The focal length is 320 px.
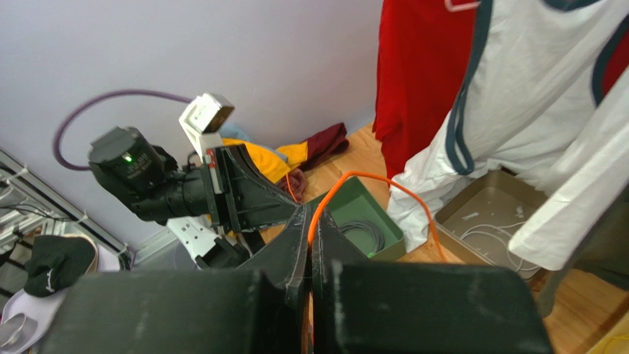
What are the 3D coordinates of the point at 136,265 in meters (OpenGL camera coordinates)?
(-0.455, -0.235, -0.824)

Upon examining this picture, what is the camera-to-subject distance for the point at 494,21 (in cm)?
36.0

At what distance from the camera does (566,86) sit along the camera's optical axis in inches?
19.77

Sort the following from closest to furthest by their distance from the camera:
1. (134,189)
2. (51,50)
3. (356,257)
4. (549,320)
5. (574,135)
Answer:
(356,257), (134,189), (549,320), (574,135), (51,50)

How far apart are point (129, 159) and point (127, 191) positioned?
4.7cm

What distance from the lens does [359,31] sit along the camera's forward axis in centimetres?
85.1

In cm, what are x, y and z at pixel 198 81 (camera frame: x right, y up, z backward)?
(-25.7, 21.6, -72.6)

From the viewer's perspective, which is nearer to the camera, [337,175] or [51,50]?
[51,50]

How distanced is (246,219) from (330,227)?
0.903 feet

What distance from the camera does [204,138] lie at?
0.361 m

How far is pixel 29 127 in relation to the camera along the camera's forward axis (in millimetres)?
616

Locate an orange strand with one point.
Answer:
(357, 174)

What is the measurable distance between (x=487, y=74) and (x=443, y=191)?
257 mm

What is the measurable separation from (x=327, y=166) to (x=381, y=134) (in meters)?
0.270

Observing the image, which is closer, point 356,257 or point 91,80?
point 356,257

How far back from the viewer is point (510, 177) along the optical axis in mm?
623

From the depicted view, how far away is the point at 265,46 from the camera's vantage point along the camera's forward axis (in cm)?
75.6

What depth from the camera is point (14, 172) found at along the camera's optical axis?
0.622m
